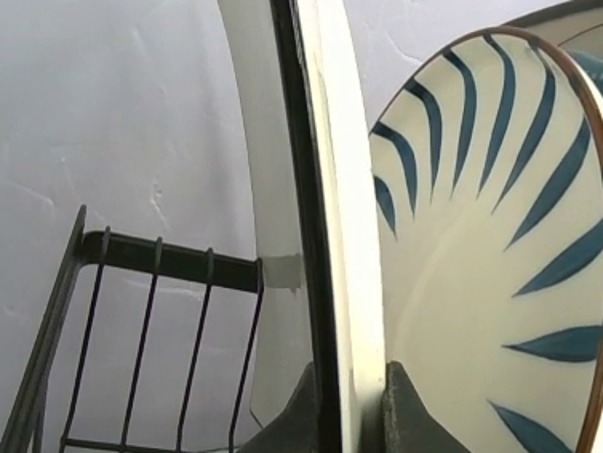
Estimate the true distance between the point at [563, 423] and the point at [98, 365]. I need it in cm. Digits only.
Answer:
37.5
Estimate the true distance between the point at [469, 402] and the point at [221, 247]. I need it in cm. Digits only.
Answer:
27.7
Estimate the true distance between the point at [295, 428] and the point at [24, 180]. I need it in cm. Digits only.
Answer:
30.3
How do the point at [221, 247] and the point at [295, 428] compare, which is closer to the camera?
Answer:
point at [295, 428]
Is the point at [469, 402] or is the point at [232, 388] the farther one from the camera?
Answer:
point at [232, 388]
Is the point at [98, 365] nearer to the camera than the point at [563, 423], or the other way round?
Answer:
point at [563, 423]
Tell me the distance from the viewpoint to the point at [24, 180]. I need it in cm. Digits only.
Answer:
35.8
